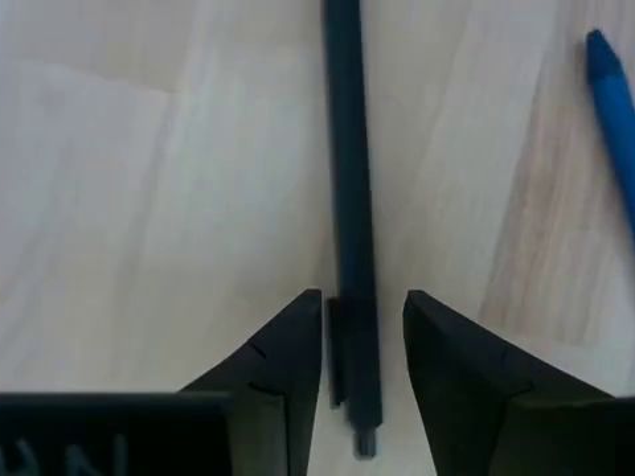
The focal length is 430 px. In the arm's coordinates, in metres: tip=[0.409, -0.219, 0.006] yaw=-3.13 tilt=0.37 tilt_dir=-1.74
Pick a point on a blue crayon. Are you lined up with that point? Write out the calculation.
Blue crayon: pixel (605, 73)
Where the gripper would land: (360, 314)
Offset right in the picture ≈ 0.065 m
Offset up in the picture ≈ 0.063 m
Picture right, in the arm's axes = (cos(yaw), sin(yaw)) = (cos(-3.13), sin(-3.13)) = (-1.000, -0.012)
Picture up, in the arm's axes = (-sin(yaw), cos(yaw)) = (0.012, -1.000)
Move = offset right * picture right + offset up * picture up = 0.065 * (-1.000, -0.012) + 0.063 * (0.012, -1.000) = (-0.064, -0.064) m
Goal = tip + move = (0.409, -0.219) + (-0.064, -0.064) = (0.345, -0.283) m
Distance to move = sqrt((-0.064)^2 + (-0.064)^2) = 0.091 m
Lined up (within 0.02 m)? 0.091 >= 0.02, so no
